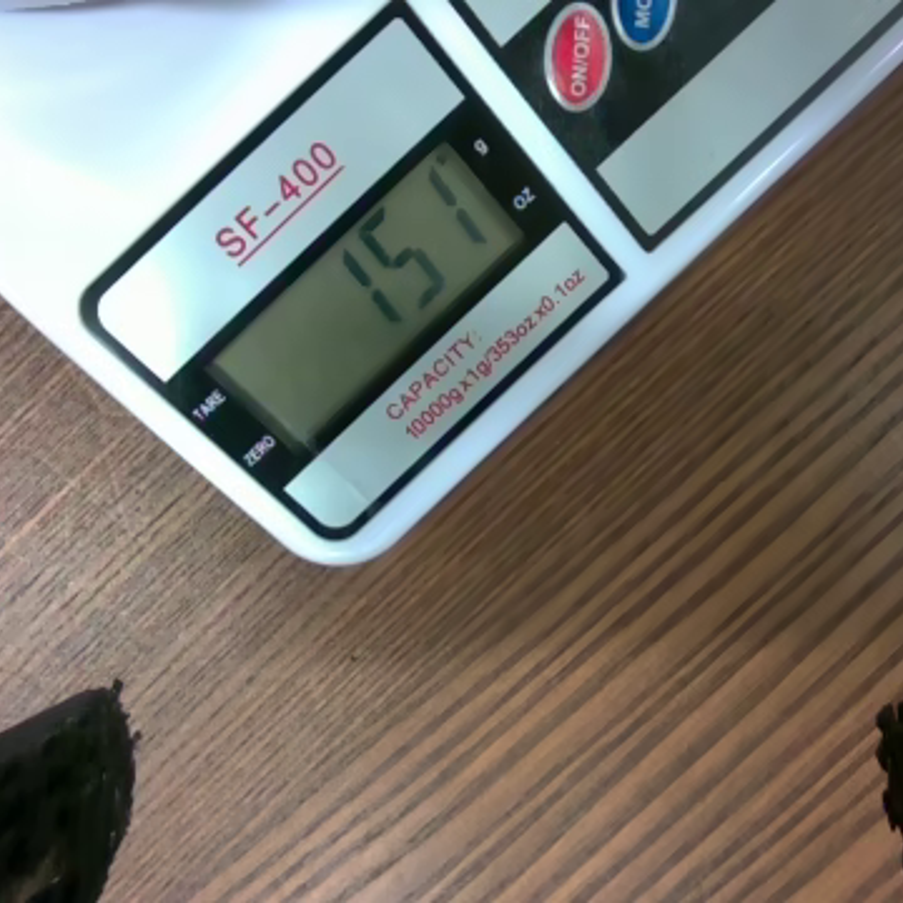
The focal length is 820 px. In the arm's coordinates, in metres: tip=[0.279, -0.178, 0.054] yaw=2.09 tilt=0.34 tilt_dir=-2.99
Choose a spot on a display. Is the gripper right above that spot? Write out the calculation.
Display: pixel (390, 277)
Where the gripper would land: (482, 574)
Offset right in the picture ≈ -0.017 m
Offset up in the picture ≈ 0.056 m
Picture right, in the arm's axes = (cos(yaw), sin(yaw)) = (cos(2.09), sin(2.09)) = (-0.496, 0.868)
Picture up, in the arm's axes = (-sin(yaw), cos(yaw)) = (-0.868, -0.496)
Move = offset right · picture right + offset up · picture up = -0.017 · (-0.496, 0.868) + 0.056 · (-0.868, -0.496) = (-0.040, -0.043) m
Goal = tip + move = (0.279, -0.178) + (-0.040, -0.043) = (0.239, -0.221) m
Distance to move = √((-0.040)² + (-0.043)²) = 0.059 m
Lined up (within 0.02 m)? 0.059 ≥ 0.02, so no
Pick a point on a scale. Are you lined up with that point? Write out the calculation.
Scale: pixel (329, 209)
Where the gripper would land: (482, 574)
Offset right in the picture ≈ -0.026 m
Offset up in the picture ≈ 0.065 m
Picture right, in the arm's axes = (cos(yaw), sin(yaw)) = (cos(2.09), sin(2.09)) = (-0.496, 0.868)
Picture up, in the arm's axes = (-sin(yaw), cos(yaw)) = (-0.868, -0.496)
Move = offset right · picture right + offset up · picture up = -0.026 · (-0.496, 0.868) + 0.065 · (-0.868, -0.496) = (-0.044, -0.055) m
Goal = tip + move = (0.279, -0.178) + (-0.044, -0.055) = (0.235, -0.233) m
Distance to move = √((-0.044)² + (-0.055)²) = 0.070 m
Lined up (within 0.02 m)? 0.070 ≥ 0.02, so no
